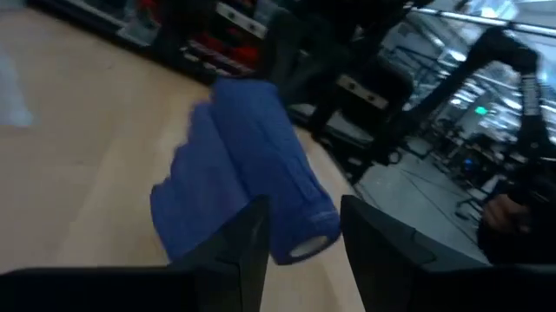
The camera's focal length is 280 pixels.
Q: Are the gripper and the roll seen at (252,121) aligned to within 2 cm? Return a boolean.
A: False
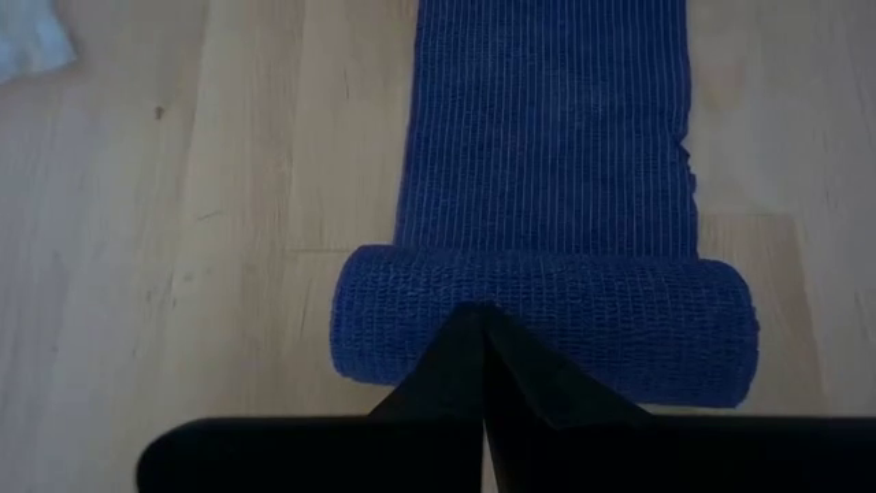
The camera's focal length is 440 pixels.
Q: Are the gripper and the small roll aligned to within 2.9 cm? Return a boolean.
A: False
